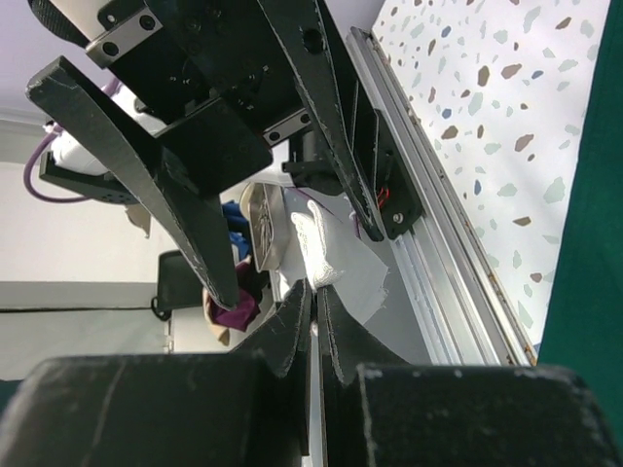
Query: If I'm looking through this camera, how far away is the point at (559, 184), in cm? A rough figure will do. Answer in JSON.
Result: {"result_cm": 31}
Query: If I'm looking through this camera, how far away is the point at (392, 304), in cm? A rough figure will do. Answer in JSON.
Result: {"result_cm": 51}
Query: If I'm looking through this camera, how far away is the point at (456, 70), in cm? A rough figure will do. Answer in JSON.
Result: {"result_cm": 43}
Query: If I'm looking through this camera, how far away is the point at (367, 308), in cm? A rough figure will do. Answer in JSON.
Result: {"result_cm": 16}
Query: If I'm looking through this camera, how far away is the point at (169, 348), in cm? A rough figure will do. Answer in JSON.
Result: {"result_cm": 224}
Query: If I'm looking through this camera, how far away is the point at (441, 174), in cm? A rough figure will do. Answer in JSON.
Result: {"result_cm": 44}
